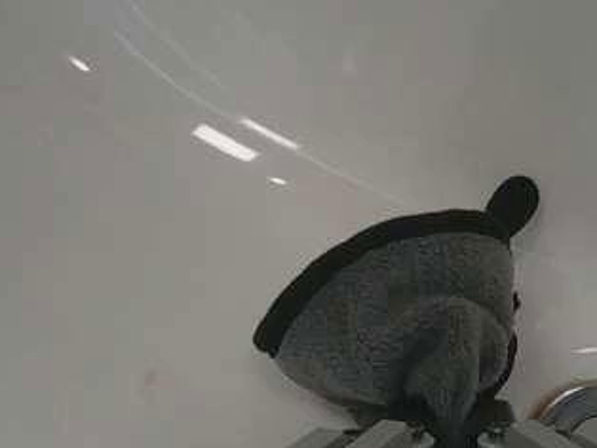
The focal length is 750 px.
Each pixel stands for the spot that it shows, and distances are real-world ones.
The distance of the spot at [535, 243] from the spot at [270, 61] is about 11.9 cm.
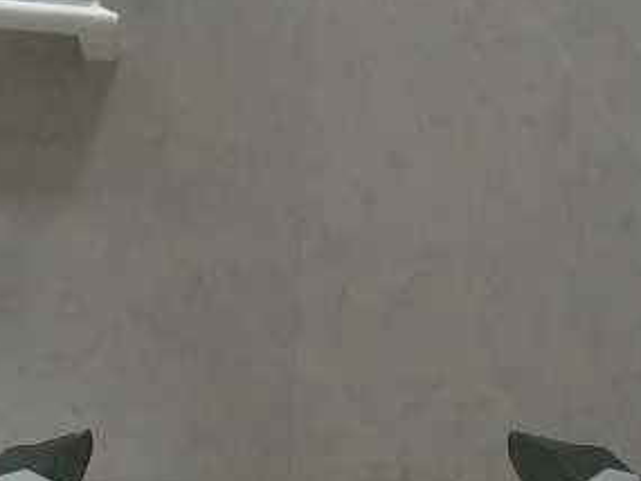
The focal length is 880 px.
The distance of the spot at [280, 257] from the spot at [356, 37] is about 20.5 cm.
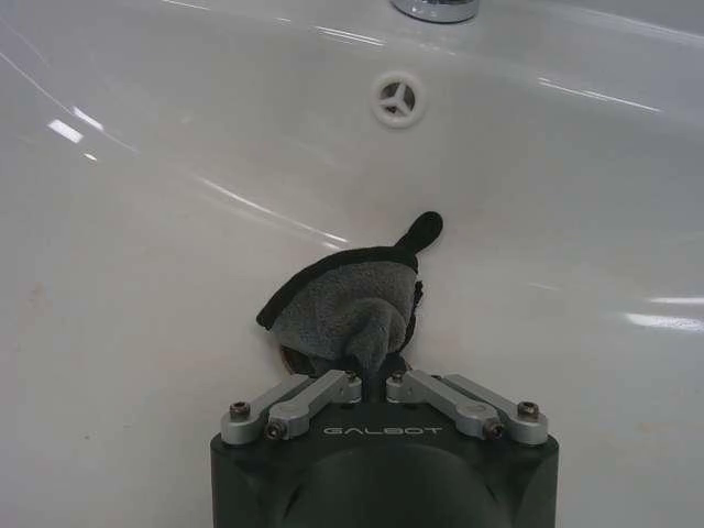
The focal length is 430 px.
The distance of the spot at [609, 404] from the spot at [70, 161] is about 33.6 cm.
